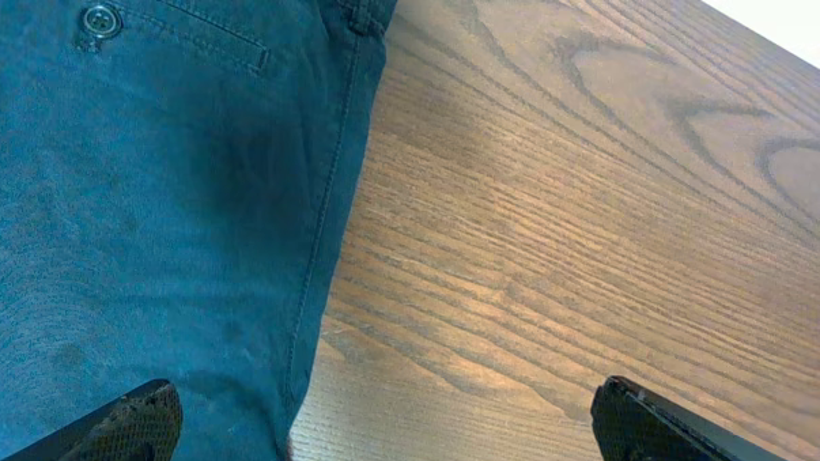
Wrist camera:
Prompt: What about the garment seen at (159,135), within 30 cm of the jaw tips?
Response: yep

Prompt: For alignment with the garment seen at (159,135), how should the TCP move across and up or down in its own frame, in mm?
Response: 101 mm to the left and 31 mm up

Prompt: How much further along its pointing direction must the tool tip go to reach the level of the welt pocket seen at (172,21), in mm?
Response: 152 mm

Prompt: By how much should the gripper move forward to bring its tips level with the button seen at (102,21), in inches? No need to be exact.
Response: 6 in

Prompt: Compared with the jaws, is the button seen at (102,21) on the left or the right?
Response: left

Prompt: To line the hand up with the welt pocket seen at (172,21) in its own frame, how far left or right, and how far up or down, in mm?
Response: 98 mm to the left and 76 mm up

